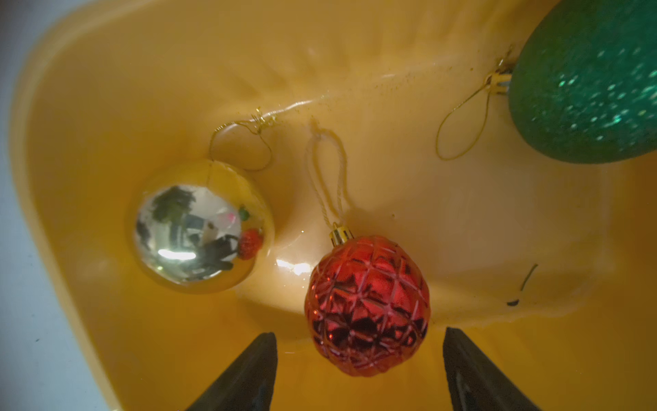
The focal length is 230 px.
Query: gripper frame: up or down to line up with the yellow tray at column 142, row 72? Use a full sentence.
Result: In gripper coordinates, the vertical direction toward the yellow tray at column 142, row 72 is up.
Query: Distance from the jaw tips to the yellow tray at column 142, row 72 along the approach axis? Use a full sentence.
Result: The approach-axis offset between the TCP and the yellow tray at column 142, row 72 is 2.7 centimeters.
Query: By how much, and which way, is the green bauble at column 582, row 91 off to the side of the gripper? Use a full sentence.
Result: The lateral move that lines the hand up with the green bauble at column 582, row 91 is 8.2 centimeters right.
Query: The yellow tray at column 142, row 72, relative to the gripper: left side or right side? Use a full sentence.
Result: To grasp the yellow tray at column 142, row 72, the jaws have to slide left.
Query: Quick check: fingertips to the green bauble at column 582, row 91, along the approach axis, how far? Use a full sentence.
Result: Measured along the approach axis, the fingertips are short of the green bauble at column 582, row 91 by 2.6 centimeters.
